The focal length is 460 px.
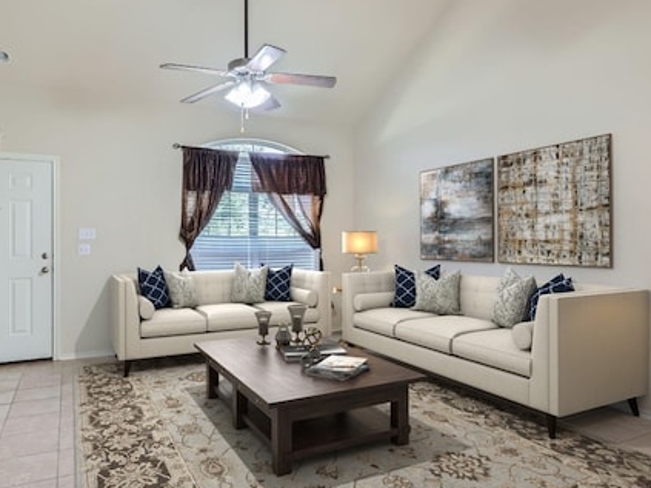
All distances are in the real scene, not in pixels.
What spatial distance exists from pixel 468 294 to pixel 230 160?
2.99 metres

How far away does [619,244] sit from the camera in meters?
3.52

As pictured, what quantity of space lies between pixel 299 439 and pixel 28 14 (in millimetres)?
3853

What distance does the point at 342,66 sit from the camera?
5063mm

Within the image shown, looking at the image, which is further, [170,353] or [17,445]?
[170,353]

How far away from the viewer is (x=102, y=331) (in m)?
4.66

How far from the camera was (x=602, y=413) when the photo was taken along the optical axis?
11.3 ft

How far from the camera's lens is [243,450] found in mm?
2617

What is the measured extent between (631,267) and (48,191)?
505cm

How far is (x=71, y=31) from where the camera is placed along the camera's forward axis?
12.4 feet

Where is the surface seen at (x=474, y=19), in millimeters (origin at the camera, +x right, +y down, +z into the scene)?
(1368, -2102, 4433)

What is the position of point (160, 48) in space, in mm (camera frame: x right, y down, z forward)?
(-1592, -1881, 4242)

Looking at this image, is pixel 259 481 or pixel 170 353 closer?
pixel 259 481

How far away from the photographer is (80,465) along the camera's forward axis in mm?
2364

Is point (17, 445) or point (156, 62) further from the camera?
point (156, 62)

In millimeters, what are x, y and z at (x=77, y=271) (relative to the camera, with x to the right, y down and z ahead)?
(-2585, 287, 4540)

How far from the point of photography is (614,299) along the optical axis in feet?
10.5

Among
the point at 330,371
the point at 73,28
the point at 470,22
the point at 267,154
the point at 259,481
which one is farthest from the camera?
the point at 267,154

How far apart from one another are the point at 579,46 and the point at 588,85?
318mm

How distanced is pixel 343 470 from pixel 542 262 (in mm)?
2522

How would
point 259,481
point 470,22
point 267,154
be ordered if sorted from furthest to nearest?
1. point 267,154
2. point 470,22
3. point 259,481

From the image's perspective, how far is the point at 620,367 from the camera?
3239 millimetres

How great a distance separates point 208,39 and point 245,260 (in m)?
2.55
